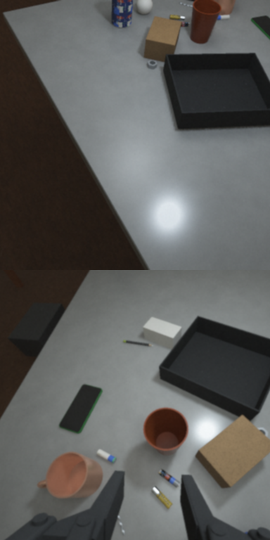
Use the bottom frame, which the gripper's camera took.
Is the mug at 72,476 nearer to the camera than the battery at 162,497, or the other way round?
The battery
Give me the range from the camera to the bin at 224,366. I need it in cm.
49.9 centimeters
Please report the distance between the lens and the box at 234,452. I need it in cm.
33.3 centimeters
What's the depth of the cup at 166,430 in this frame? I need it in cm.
43.7 centimeters
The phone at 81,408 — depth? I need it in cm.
51.9 centimeters
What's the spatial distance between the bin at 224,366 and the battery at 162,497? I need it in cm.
39.3 centimeters
